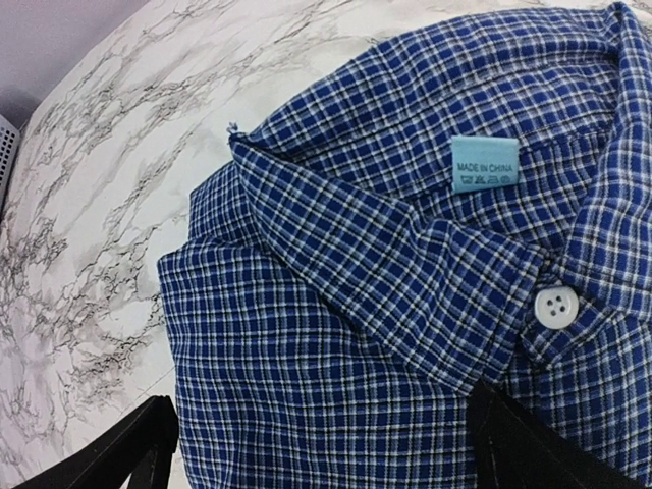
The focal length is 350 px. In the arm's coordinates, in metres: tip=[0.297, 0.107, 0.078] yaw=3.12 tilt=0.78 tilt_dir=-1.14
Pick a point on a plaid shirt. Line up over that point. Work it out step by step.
Plaid shirt: at (342, 292)
Going straight down, the gripper lands at: (351, 399)
Offset right in the picture: about -0.004 m
Offset up in the picture: about 0.040 m
Picture right, in the arm's axes = (cos(yaw), sin(yaw)) = (cos(3.12), sin(3.12)) = (-1.000, 0.022)
Picture up, in the arm's axes = (-sin(yaw), cos(yaw)) = (-0.022, -1.000)
Move = offset right * picture right + offset up * picture up = -0.004 * (-1.000, 0.022) + 0.040 * (-0.022, -1.000) = (0.003, -0.040) m
Goal = tip + move = (0.297, 0.107) + (0.003, -0.040) = (0.300, 0.067) m
Length of the move = sqrt(0.003^2 + (-0.040)^2) = 0.040 m
Lined up before moving (within 0.02 m)? 0.040 >= 0.02, so no
